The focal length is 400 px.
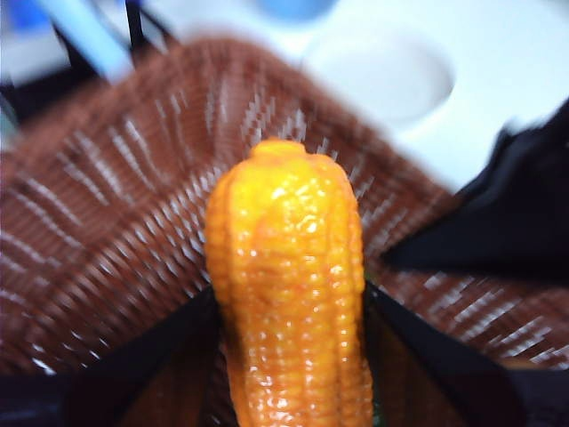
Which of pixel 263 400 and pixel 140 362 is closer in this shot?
pixel 140 362

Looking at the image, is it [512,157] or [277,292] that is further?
[512,157]

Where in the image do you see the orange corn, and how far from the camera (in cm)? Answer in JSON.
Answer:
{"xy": [284, 285], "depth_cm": 10.9}

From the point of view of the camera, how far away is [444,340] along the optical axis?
0.300ft

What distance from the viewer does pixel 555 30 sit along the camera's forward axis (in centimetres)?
63.3

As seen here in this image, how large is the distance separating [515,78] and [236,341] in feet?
1.94

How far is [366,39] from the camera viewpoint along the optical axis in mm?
573

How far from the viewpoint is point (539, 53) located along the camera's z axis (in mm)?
595

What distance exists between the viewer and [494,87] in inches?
21.40

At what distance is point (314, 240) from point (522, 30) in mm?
689

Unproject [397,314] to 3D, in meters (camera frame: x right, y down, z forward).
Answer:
(0.028, 0.026, 0.105)

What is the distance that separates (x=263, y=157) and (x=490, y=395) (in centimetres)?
8.3

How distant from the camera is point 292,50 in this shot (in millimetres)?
568

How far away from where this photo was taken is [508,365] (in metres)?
0.23

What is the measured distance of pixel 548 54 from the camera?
595mm

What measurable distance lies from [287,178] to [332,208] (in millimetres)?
15

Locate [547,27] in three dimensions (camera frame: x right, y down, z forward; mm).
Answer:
(404, -295, 637)
